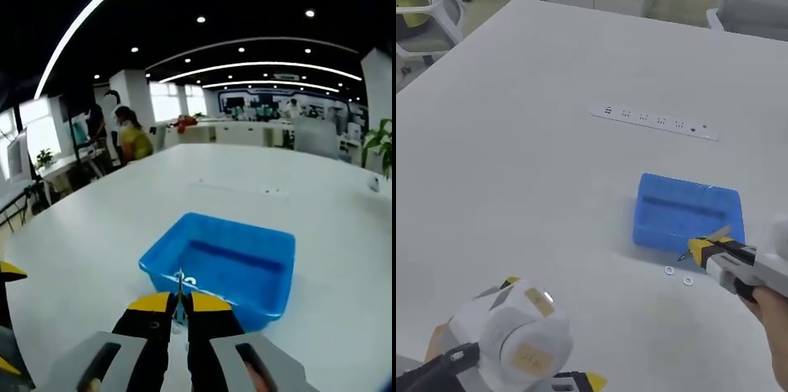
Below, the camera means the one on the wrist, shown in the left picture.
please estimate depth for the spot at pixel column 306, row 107 About 442.1 centimetres
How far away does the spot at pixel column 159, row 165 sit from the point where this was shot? About 73.1 centimetres
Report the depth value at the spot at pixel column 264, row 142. About 244.3 centimetres
